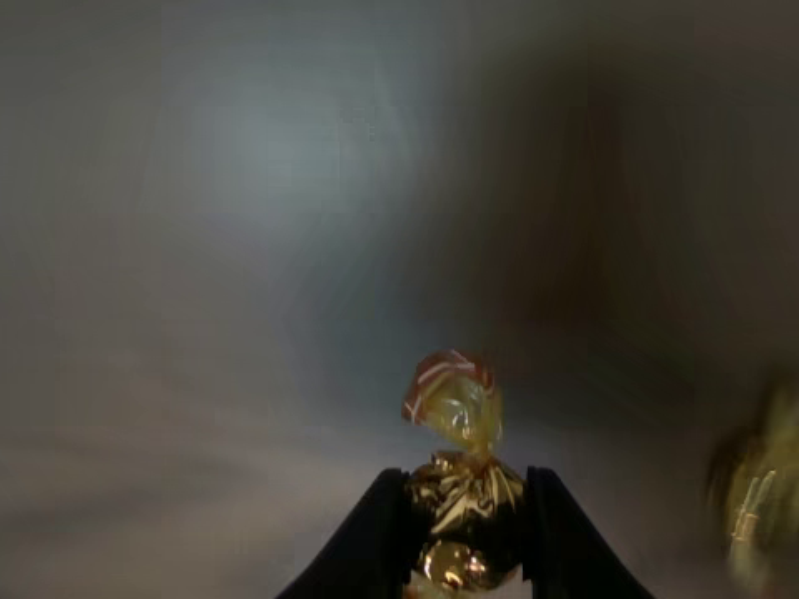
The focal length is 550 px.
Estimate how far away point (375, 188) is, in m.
0.13
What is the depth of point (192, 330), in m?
0.14
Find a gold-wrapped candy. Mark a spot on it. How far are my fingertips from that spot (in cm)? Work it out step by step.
Where the fingertips would meet: pixel (479, 472), depth ≈ 9.9 cm
Gold-wrapped candy: pixel (470, 496), depth ≈ 8.5 cm
Ahead = object depth - fingertip depth = 8.5 - 9.9 = -1.4 cm
Right of the fingertips ≈ -0.2 cm
Down from the fingertips ≈ -0.1 cm
Straight-line distance = √(ahead² + right² + down²) = √((-1.4)² + (-0.2)² + (-0.1)²) = 1.4 cm
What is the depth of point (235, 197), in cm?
12.7
